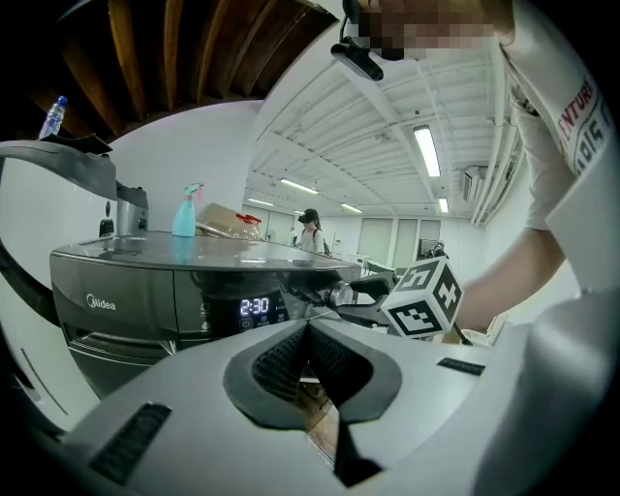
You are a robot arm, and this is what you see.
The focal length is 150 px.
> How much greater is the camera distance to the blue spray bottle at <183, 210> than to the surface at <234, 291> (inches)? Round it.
9 inches
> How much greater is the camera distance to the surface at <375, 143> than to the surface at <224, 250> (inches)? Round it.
67 inches
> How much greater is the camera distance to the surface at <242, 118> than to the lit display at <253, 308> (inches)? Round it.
44 inches
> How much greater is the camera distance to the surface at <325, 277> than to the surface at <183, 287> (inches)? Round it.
6 inches
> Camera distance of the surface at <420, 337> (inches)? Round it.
6 inches
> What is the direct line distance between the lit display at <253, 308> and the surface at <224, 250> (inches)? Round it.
6 inches
